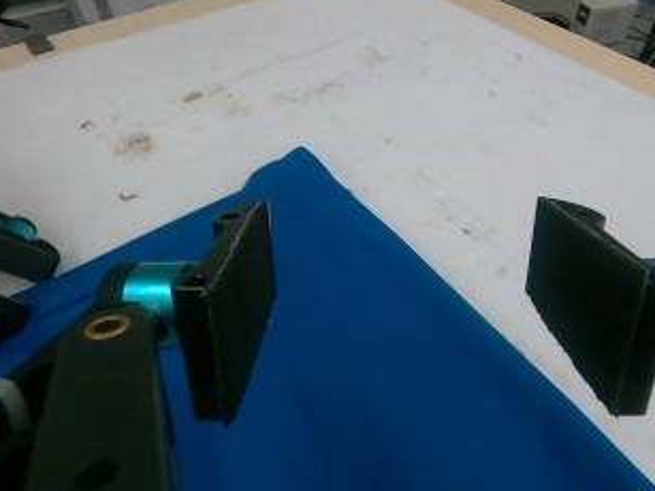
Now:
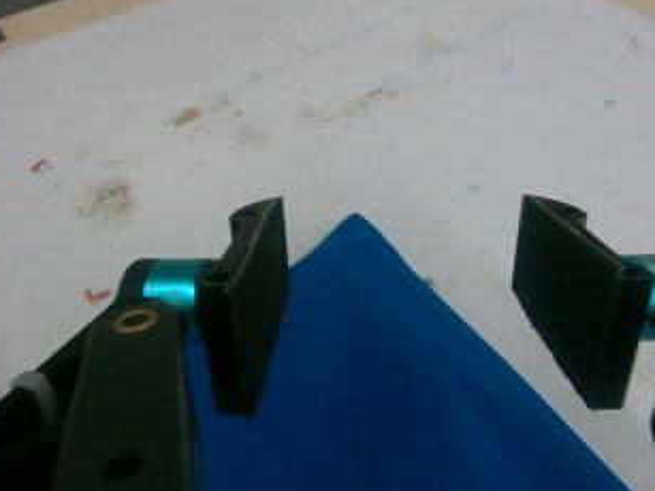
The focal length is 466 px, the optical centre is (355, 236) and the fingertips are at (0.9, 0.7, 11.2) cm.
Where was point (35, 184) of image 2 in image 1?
[83, 135]
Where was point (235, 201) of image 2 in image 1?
[225, 146]
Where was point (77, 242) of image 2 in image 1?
[114, 168]
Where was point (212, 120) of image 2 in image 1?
[210, 99]
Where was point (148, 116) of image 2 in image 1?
[164, 96]
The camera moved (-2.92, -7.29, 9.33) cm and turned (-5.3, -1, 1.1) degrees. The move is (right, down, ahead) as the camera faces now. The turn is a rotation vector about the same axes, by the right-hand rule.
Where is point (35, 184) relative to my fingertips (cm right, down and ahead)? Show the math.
In image 1: (83, 135)
Lens distortion: small
With the camera's turn undone = (83, 135) rotated by (5.3, 1, -1.1) degrees = (85, 95)
Parallax in y = 95 - 184 = -89 px
Pixels from centre = 95 - 236 = -141 px
Depth = (focal length * move down - pixels from centre * move ahead) / parallax = (466 * (-7.29) - (-141) * 9.33) / (-89) = (-3397.14 - (-1315.53)) / (-89) = -2081.61 / (-89) = 23.4 cm
Right of the camera ~ -16.3 cm
Down from the camera ~ -2.6 cm
Offset = (right, down, depth) - fingertips = (-16.3, -2.6, 23.4) - (0.9, 0.7, 11.2) = (-17.2, -3.3, 12.2) cm
Would closing now pinch that exact spot? no
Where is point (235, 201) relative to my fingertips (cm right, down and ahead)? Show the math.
In image 1: (225, 146)
Lens distortion: small
With the camera's turn undone = (225, 146) rotated by (5.3, 1, -1.1) degrees = (229, 103)
Parallax in y = 103 - 201 = -98 px
Pixels from centre = 103 - 236 = -133 px
Depth = (focal length * move down - pixels from centre * move ahead) / parallax = (466 * (-7.29) - (-133) * 9.33) / (-98) = (-3397.14 - (-1240.89)) / (-98) = -2156.25 / (-98) = 22.0 cm
Right of the camera = (x - centre x) * depth / focal length = (235 - 355) * 22.0 / 466 = -5.7 cm
Down from the camera = (y - centre y) * depth / focal length = (201 - 236) * 22.0 / 466 = -1.7 cm
Offset = (right, down, depth) - fingertips = (-5.7, -1.7, 22.0) - (0.9, 0.7, 11.2) = (-6.6, -2.4, 10.8) cm
Would closing now pinch that exact spot? no
